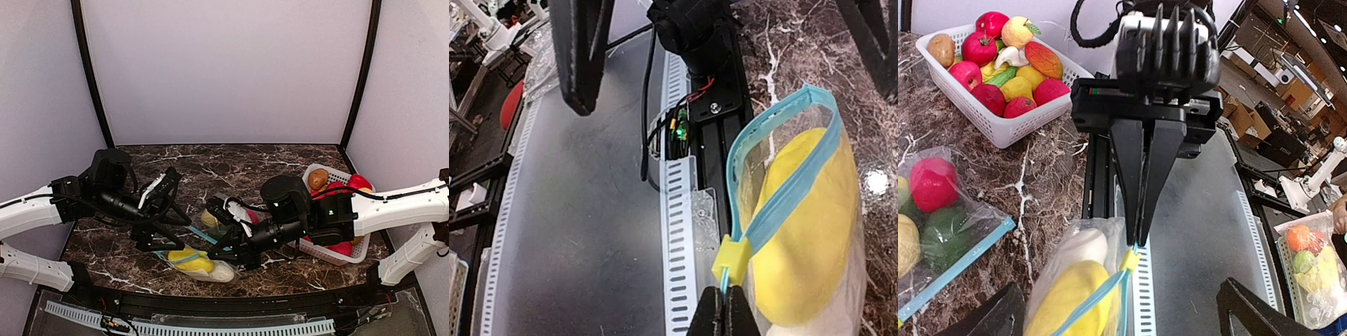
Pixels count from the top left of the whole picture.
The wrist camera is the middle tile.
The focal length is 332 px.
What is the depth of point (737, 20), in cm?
53.4
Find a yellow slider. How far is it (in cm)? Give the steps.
Position in the image: (731, 262)
Edges: (716, 255), (747, 264)
Apparent span = sqrt((747 - 716)^2 + (264 - 255)^2) = 32 px
True span: about 1.0 cm
Distance from the camera = focal length * true span / apparent span = 332 * 1.0 / 32 = 10.4 cm
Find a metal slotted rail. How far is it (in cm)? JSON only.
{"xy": [679, 218], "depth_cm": 36.3}
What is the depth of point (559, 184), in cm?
48.3
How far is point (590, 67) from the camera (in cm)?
8.5
